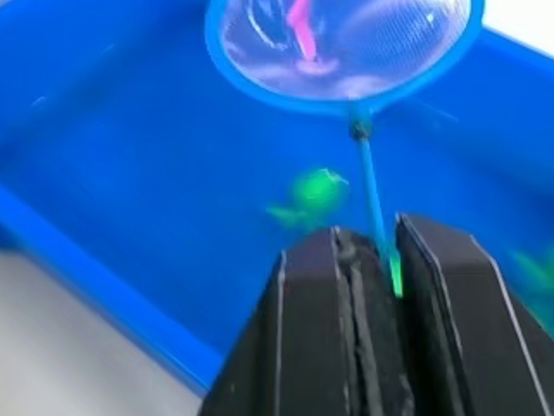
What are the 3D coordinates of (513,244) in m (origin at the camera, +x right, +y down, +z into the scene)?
(0.100, 0.015, 0.283)

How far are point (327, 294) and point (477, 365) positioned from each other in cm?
1.7

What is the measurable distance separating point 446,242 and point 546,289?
8.49 inches

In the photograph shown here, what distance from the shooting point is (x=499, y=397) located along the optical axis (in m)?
0.059

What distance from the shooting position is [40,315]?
0.969ft

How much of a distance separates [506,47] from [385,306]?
227 mm

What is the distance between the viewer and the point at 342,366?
0.063 m

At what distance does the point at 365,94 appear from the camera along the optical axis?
16.5cm

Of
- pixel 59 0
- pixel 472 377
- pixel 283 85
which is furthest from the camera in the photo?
pixel 59 0

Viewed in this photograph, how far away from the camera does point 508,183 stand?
29.9cm

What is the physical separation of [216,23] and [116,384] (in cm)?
15.7

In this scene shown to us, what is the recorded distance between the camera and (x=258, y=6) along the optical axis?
0.608 ft

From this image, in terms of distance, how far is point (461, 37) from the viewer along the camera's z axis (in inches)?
6.41

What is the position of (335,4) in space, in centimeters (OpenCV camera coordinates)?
(1.6, -5.5, 17.9)

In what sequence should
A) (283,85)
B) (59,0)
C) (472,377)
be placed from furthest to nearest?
(59,0), (283,85), (472,377)

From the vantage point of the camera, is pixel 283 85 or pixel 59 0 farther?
pixel 59 0

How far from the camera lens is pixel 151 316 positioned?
23.1cm

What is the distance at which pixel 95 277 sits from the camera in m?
0.243

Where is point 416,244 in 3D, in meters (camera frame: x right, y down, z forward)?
(0.016, 0.004, 0.079)
